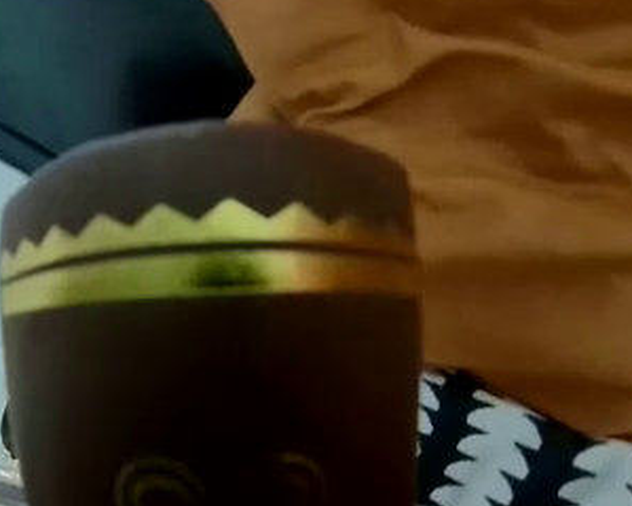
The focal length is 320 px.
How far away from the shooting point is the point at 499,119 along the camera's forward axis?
0.140 meters

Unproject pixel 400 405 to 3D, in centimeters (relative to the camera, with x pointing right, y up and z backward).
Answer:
(2.3, -3.8, -7.7)

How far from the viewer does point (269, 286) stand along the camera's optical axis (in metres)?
0.064

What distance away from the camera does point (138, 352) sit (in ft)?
0.178

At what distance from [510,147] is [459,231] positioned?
45 mm

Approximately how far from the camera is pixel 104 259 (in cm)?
5.7

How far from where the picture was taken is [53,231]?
5.7 centimetres

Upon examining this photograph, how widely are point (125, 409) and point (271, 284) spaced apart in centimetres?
4.0

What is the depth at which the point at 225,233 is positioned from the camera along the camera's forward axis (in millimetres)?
63

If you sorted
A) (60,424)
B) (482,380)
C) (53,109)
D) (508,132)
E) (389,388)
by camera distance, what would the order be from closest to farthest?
(60,424) < (389,388) < (508,132) < (482,380) < (53,109)

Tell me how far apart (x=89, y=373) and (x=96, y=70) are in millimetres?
529

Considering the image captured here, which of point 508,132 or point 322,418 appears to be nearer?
point 322,418

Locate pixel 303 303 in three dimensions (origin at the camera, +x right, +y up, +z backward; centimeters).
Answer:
(-0.2, -1.0, -6.6)

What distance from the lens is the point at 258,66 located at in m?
0.251

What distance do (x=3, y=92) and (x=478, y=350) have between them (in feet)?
1.990

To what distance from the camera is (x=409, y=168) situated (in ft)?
0.576

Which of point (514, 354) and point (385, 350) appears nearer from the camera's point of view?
point (385, 350)

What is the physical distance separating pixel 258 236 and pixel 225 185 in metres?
0.012

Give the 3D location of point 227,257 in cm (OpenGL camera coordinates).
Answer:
(-1.7, 0.0, -6.3)

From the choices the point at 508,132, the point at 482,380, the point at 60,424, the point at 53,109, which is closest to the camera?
the point at 60,424

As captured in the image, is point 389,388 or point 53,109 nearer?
point 389,388

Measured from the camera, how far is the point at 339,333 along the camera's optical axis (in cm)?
6.9

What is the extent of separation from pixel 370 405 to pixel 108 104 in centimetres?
54.1
